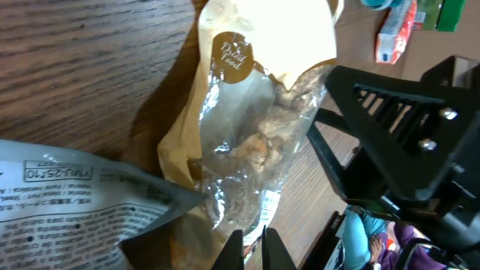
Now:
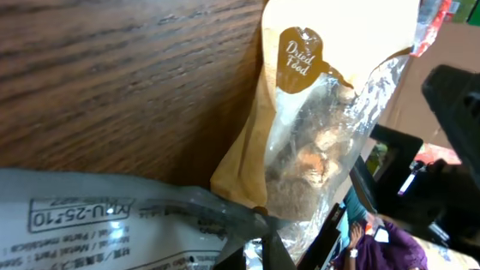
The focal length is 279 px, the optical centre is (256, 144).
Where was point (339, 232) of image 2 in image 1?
[338, 239]
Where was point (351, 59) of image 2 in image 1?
[277, 69]
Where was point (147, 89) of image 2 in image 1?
[94, 99]
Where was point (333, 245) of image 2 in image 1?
[333, 252]
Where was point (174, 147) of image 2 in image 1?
[123, 141]
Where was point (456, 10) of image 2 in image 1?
[424, 19]
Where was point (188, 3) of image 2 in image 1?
[117, 41]
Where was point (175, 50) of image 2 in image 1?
[112, 72]
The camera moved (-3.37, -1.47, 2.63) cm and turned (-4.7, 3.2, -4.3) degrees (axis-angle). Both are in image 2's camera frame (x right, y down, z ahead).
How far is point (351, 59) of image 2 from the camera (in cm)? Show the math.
Match in image 1: (277, 69)
Lens distortion: small
Corrected for the turn = (277, 69) rotated by (4.7, -3.2, 4.3) degrees = (268, 45)
Shift in x = 268 - 351 = -83 px
Pixels from centre = 268 - 256 = 12 px
Depth = (focal length * move right - pixels from centre * move ahead) / shift = (279 * (-3.37) - 12 * 2.63) / (-83) = (-940.23 - 31.56) / (-83) = -971.79 / (-83) = 11.7 cm
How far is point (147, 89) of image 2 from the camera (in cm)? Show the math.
Match in image 1: (94, 99)
Lens distortion: small
Corrected for the turn = (94, 99) rotated by (4.7, -3.2, 4.3) degrees = (74, 60)
Shift in x = 74 - 147 = -73 px
Pixels from centre = 74 - 256 = -182 px
Depth = (focal length * move right - pixels from centre * move ahead) / shift = (279 * (-3.37) - (-182) * 2.63) / (-73) = (-940.23 - (-478.66)) / (-73) = -461.57 / (-73) = 6.3 cm
